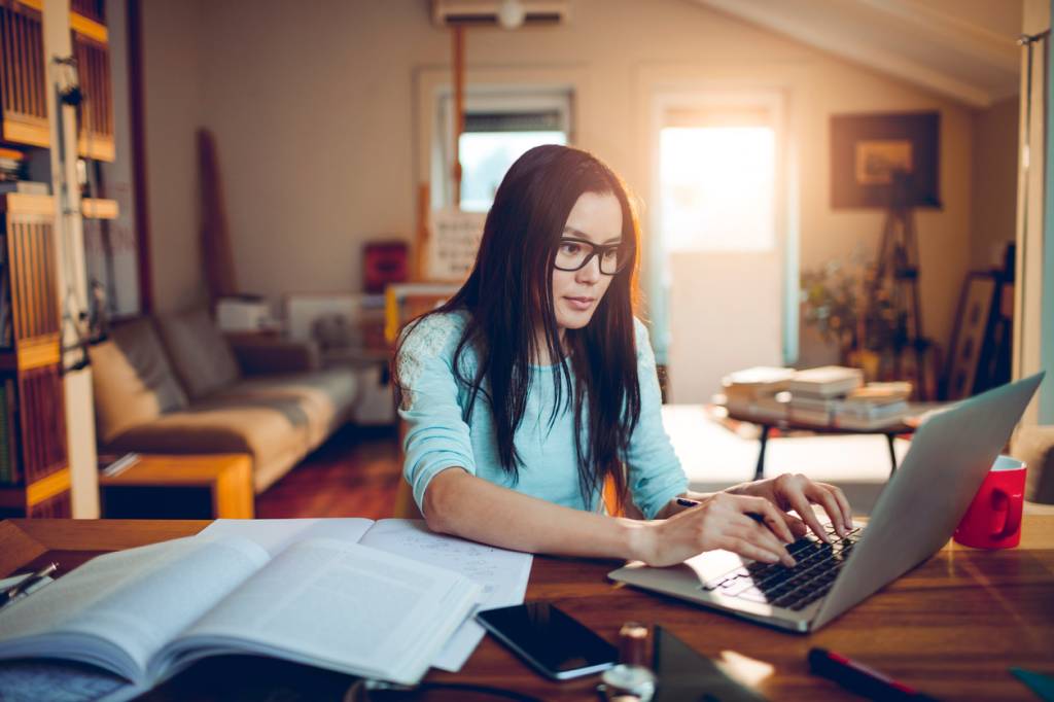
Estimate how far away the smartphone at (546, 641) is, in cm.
74.3
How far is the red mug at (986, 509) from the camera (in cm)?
98.8
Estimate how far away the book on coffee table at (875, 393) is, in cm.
230.9
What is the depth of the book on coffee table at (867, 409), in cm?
225.2
